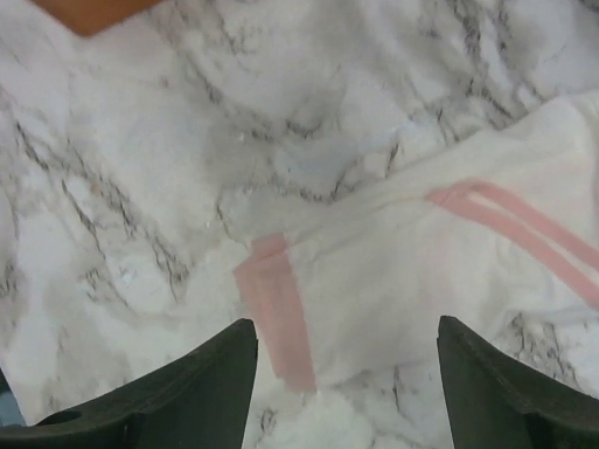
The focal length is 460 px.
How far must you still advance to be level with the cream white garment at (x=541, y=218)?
83 mm
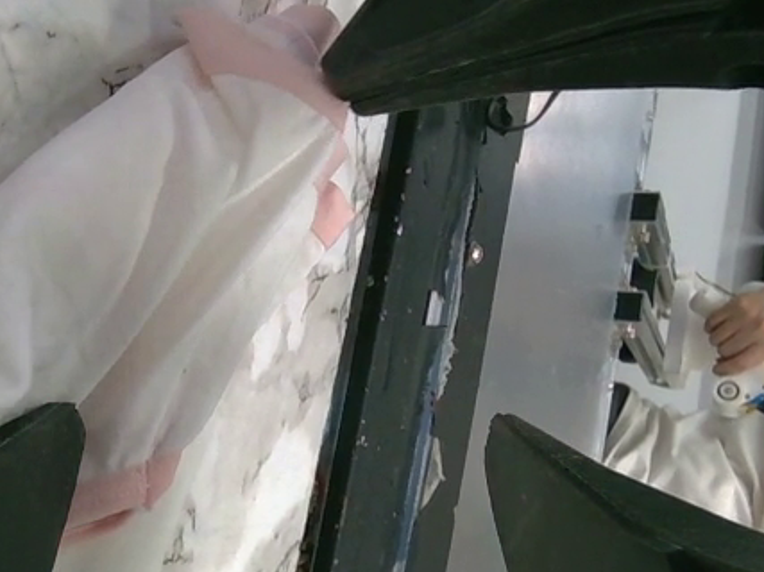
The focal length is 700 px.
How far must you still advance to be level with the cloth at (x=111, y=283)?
19 mm
